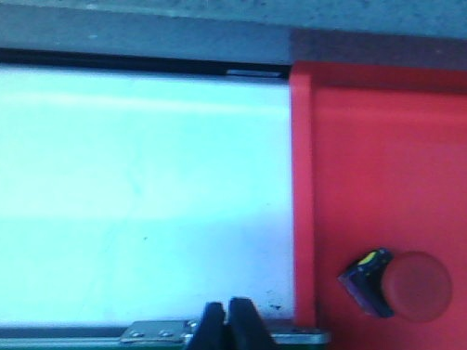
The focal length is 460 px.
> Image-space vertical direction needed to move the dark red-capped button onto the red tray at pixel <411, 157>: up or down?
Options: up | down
up
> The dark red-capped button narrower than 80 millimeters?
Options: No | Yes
Yes
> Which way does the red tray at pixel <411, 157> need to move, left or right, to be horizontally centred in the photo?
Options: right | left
left
